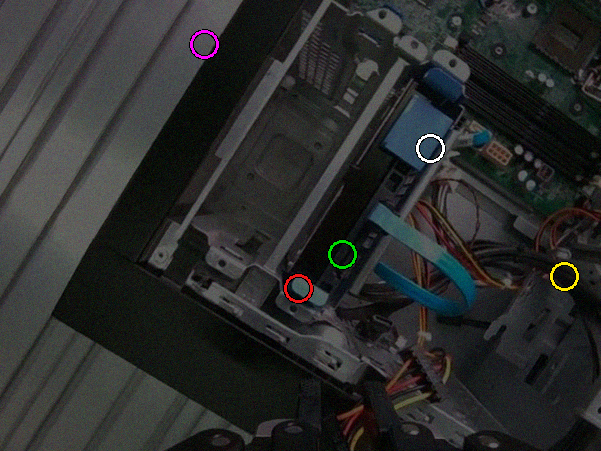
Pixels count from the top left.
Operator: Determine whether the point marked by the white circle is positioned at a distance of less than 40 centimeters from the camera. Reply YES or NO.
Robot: YES
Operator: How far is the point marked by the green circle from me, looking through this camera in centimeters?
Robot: About 19.1 centimeters
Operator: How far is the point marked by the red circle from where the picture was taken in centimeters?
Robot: About 18.2 centimeters
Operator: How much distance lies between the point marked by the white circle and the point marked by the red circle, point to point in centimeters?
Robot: About 8.3 centimeters
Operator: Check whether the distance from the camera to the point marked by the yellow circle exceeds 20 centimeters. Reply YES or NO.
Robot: YES
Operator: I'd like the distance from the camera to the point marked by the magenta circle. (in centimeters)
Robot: About 33.9 centimeters
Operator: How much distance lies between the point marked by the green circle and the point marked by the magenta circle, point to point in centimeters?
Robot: About 23.1 centimeters
